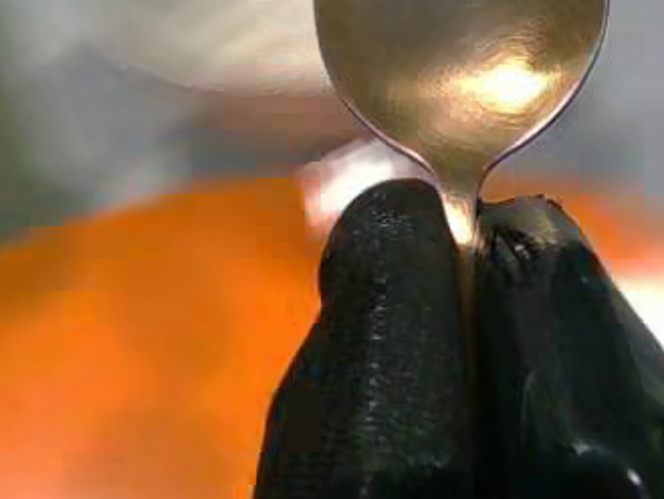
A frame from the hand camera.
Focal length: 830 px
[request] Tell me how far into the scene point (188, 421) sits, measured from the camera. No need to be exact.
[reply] ~21 cm.
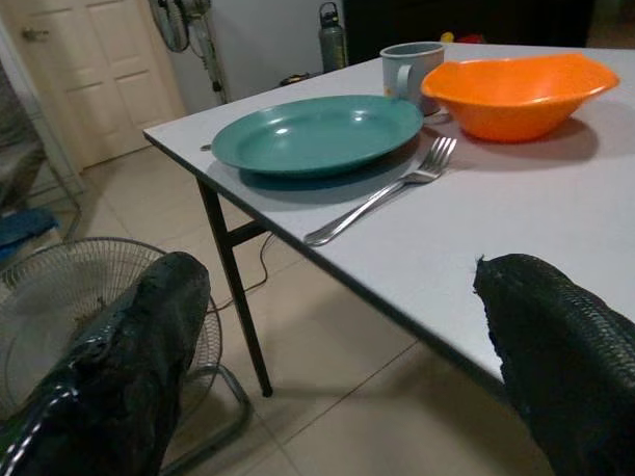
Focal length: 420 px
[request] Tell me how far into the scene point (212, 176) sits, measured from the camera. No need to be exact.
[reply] ~47 cm.
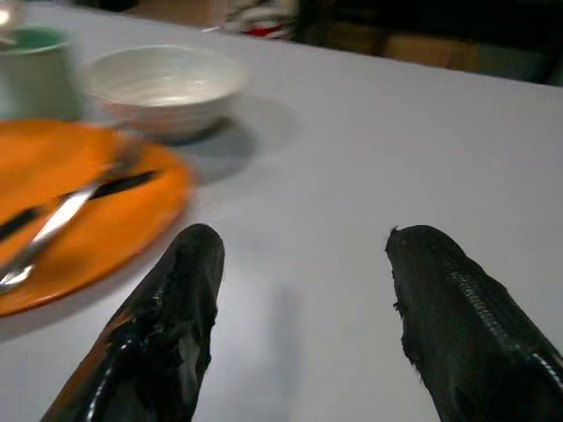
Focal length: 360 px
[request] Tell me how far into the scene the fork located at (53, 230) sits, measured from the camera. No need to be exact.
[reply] ~26 cm.
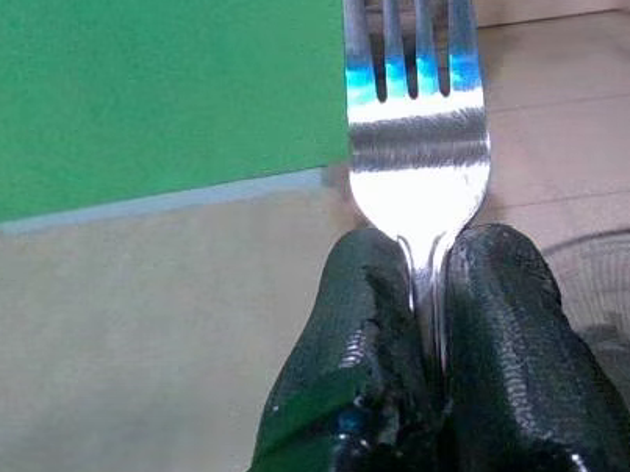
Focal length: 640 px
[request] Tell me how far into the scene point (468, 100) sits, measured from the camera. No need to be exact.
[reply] ~11 cm.
